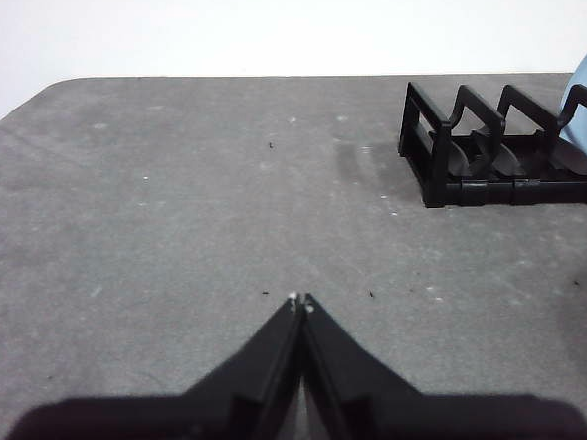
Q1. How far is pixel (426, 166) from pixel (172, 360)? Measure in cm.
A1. approximately 27.5 cm

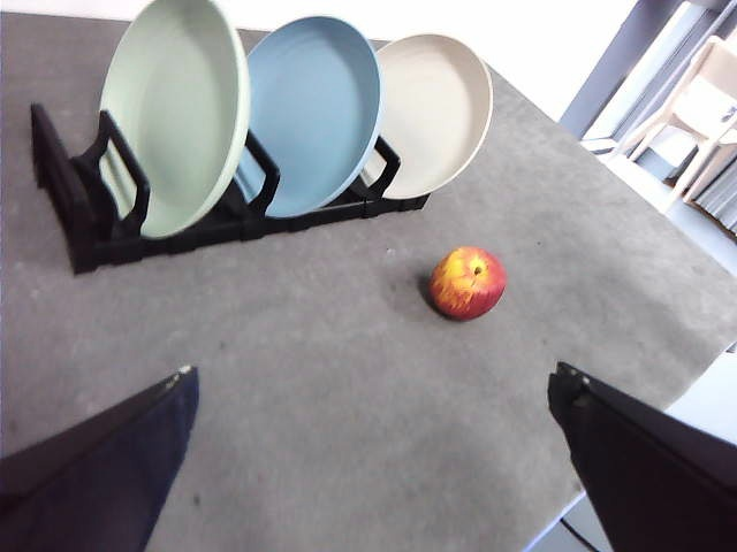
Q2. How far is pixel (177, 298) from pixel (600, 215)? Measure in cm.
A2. approximately 68.5 cm

